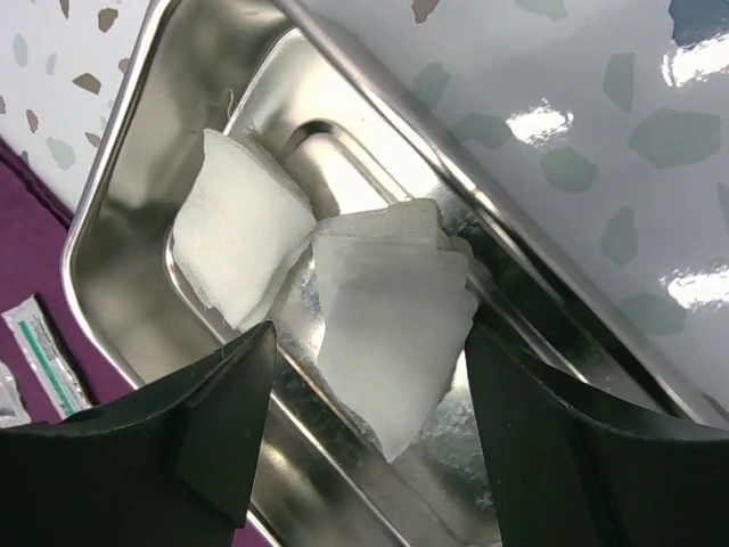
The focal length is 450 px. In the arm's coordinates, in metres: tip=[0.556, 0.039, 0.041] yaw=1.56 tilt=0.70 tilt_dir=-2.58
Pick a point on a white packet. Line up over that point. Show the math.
White packet: pixel (26, 321)
Spot straight below the gripper: (369, 334)
Offset right in the picture ≈ -0.244 m
Offset up in the picture ≈ -0.044 m (measured parallel to the ground, though from here the point appears above the landing spot)
Picture right, in the arm's axes = (cos(yaw), sin(yaw)) = (cos(1.56), sin(1.56)) = (0.011, 1.000)
Picture up, in the arm's axes = (-sin(yaw), cos(yaw)) = (-1.000, 0.011)
Move = offset right × picture right + offset up × picture up = -0.244 × (0.011, 1.000) + (-0.044) × (-1.000, 0.011) = (0.041, -0.244) m
New position = tip + move = (0.556, 0.039) + (0.041, -0.244) = (0.597, -0.205) m
Distance to move = √(0.041² + (-0.244)²) = 0.247 m
Lined up before moving (within 0.02 m)? 0.247 ≥ 0.02, so no
